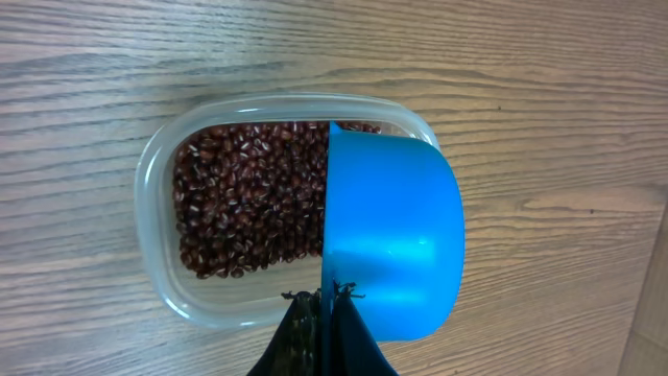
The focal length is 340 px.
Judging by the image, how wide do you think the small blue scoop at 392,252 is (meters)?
0.044 metres wide.
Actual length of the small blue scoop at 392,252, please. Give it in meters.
I make the small blue scoop at 392,252 about 0.070 metres.
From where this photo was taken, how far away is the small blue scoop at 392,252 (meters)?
Roughly 0.098 metres from the viewpoint.
